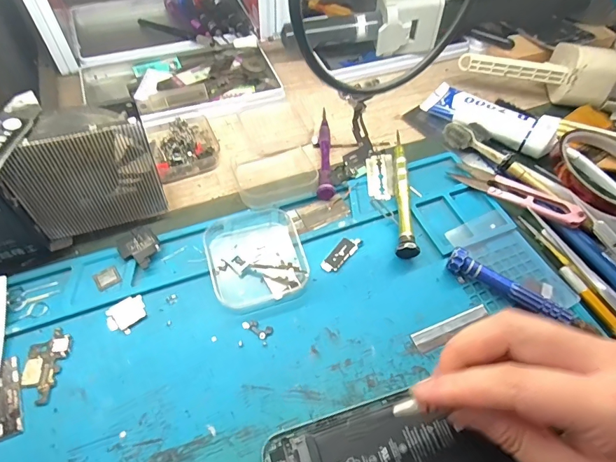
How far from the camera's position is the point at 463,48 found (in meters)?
0.437

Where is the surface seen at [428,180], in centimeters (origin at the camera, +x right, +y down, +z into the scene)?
(9.9, -4.1, 32.5)

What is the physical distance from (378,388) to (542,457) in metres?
0.086

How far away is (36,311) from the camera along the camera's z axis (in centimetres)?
24.5

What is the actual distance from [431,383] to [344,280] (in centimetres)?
9.5

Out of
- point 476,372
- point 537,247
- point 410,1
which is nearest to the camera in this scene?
point 476,372

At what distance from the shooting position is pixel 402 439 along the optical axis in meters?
0.213

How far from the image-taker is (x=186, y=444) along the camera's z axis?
212mm

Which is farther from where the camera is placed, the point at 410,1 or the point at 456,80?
the point at 456,80

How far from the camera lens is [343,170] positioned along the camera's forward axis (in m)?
0.315

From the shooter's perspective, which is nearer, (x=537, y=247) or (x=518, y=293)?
(x=518, y=293)

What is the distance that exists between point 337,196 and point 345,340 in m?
0.114

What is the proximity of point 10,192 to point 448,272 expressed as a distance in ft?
0.914

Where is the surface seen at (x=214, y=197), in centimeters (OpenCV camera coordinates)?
(-7.4, -2.7, 31.2)

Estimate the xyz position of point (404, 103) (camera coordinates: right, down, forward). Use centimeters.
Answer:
(9.5, -12.5, 38.8)

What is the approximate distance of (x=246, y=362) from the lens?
0.237 m

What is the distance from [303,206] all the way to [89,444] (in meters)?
0.198

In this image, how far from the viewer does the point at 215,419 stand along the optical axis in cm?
21.9

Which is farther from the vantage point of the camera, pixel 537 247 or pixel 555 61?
pixel 555 61

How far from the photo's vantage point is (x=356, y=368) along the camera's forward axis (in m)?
0.240

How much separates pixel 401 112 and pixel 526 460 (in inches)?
11.65

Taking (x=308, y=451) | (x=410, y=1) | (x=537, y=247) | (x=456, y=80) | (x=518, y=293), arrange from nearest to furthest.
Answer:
(x=308, y=451), (x=518, y=293), (x=537, y=247), (x=410, y=1), (x=456, y=80)

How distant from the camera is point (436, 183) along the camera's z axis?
32.4cm
